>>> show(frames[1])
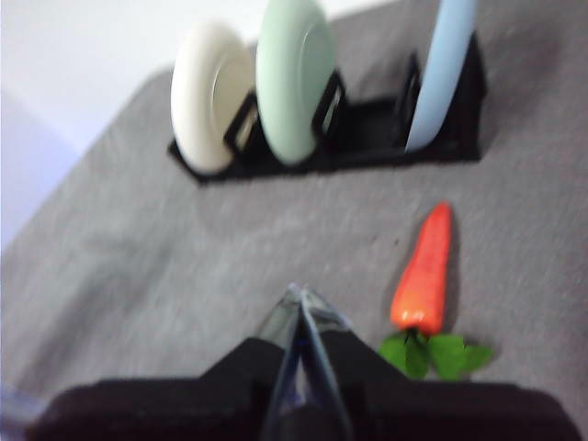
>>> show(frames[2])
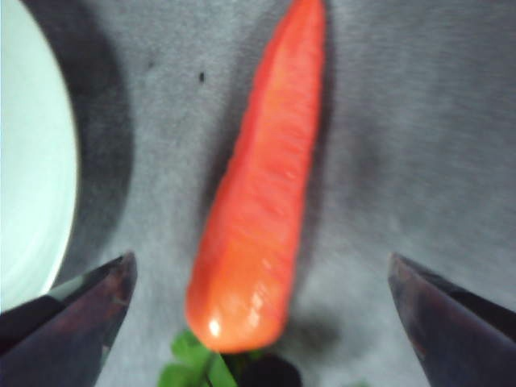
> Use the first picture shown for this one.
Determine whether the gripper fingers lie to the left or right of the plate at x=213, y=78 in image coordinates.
Right.
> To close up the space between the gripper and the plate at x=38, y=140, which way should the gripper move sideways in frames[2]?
Left.
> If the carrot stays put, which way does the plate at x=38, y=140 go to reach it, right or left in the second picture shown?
Right.
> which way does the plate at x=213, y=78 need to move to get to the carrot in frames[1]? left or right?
Right.
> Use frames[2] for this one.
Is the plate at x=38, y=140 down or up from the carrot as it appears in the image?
Up.
